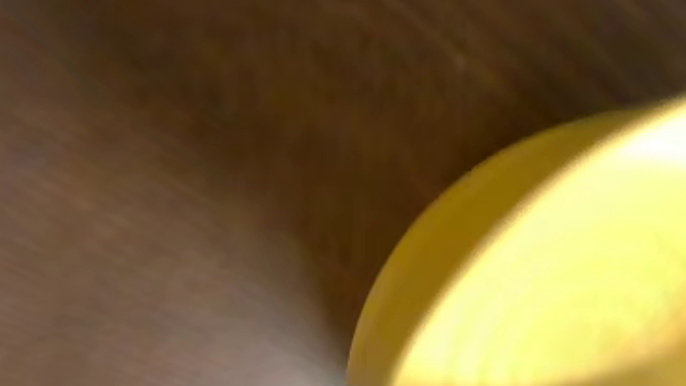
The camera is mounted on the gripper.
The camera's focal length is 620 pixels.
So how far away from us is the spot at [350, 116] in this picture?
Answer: Approx. 12 cm
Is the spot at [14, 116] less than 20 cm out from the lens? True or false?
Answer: True
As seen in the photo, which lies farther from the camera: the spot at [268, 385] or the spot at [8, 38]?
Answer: The spot at [268, 385]
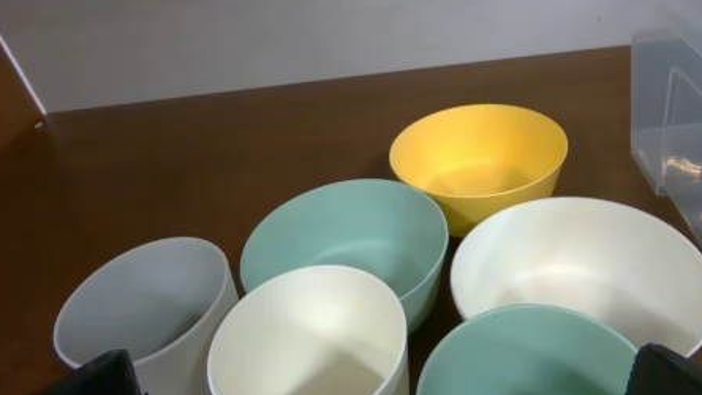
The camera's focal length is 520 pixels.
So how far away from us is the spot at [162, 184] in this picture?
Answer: Approx. 49 cm
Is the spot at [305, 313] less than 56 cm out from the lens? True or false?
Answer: True
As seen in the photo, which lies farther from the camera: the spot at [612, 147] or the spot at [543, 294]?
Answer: The spot at [612, 147]
